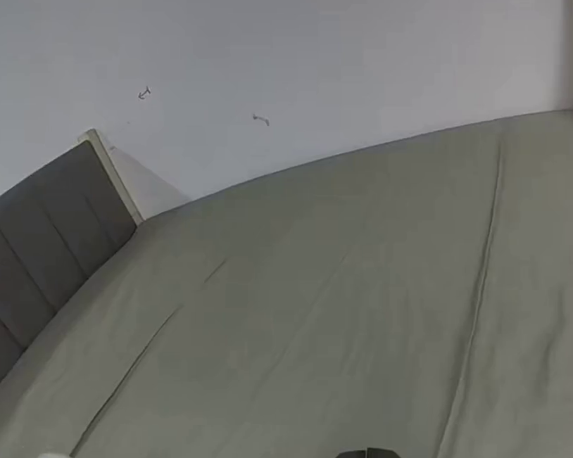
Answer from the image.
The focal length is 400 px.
How far back from the lens is the spot at pixel 60,278?
A) 203.7 centimeters B) 105.7 centimeters
B
How far is the spot at pixel 258,333 from me, looking through this camera?
A) 34.8 centimeters B) 23.0 centimeters C) 52.5 centimeters
C
Let me know the depth of the spot at pixel 348,107.
A) 232.9 centimeters B) 107.0 centimeters C) 49.1 centimeters D) 22.6 centimeters
B
What distance is there between the spot at pixel 348,107 and the spot at pixel 118,7?
A) 183.0 centimeters B) 79.0 centimeters C) 120.3 centimeters
B
So how far away from us is the spot at pixel 118,7 in this picture?
A) 611.5 centimeters B) 193.3 centimeters C) 108.7 centimeters D) 343.8 centimeters
C
